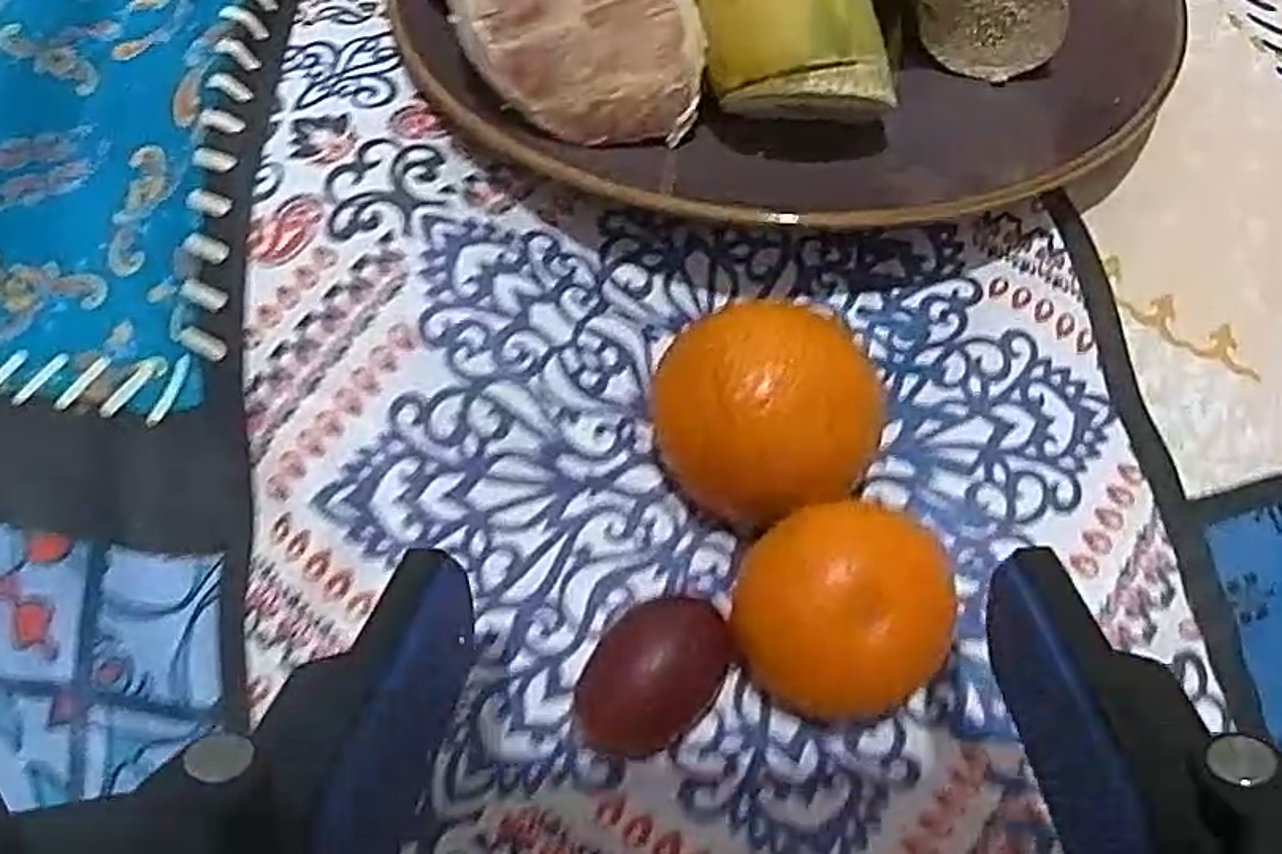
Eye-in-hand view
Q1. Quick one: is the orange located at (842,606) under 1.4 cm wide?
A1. No.

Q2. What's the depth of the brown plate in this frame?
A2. Roughly 19.6 cm.

